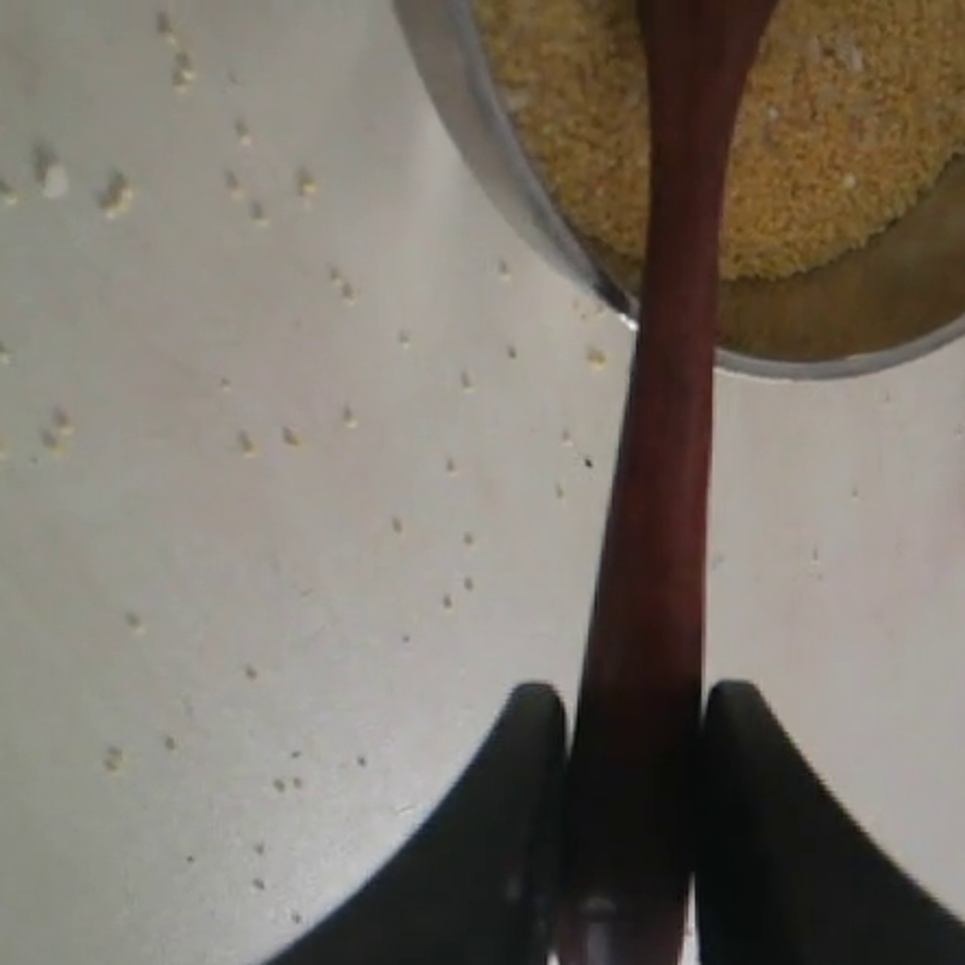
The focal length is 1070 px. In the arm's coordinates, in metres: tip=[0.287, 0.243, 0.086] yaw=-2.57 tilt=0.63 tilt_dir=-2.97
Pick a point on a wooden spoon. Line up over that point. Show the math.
Wooden spoon: pixel (630, 778)
Where the gripper would land: (324, 402)
Offset right in the image ≈ -0.007 m (measured in the arm's xy plane; from this camera angle, the point appears right of the landing spot)
Offset up in the image ≈ 0.012 m (measured in the arm's xy plane; from this camera angle, the point appears below the landing spot)
Image right, in the arm's axes = (cos(yaw), sin(yaw)) = (cos(-2.57), sin(-2.57)) = (-0.841, -0.541)
Image up, in the arm's axes = (-sin(yaw), cos(yaw)) = (0.541, -0.841)
Move = offset right · image right + offset up · image up = -0.007 · (-0.841, -0.541) + 0.012 · (0.541, -0.841) = (0.012, -0.006) m
Target = tip + move = (0.287, 0.243) + (0.012, -0.006) = (0.299, 0.237) m
Distance to move = √(0.012² + (-0.006)²) = 0.013 m
Lined up before moving (within 0.02 m)? 0.013 < 0.02, so yes
